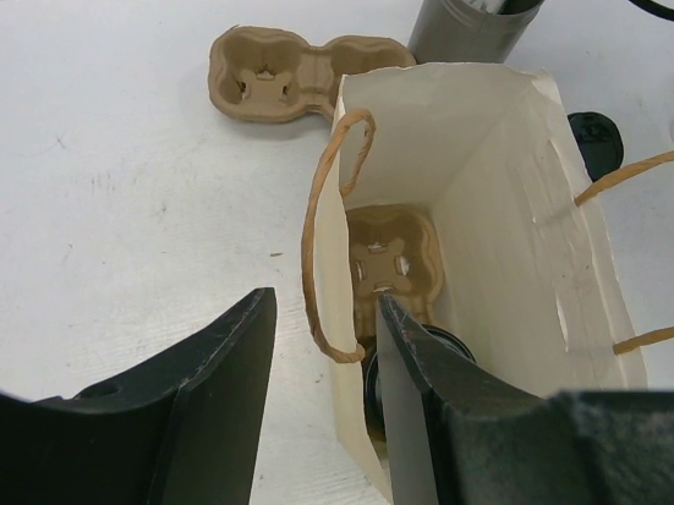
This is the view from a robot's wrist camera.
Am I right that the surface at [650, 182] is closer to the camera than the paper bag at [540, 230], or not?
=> no
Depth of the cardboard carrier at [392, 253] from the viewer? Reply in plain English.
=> The cardboard carrier at [392, 253] sits about 50 cm away.
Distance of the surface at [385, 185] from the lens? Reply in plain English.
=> It's 41 cm away.
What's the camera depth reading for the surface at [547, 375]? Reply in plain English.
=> 30 cm from the camera.
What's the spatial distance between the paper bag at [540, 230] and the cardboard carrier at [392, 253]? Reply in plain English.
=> 22 cm or so.
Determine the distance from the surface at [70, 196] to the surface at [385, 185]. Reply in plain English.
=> 32 cm
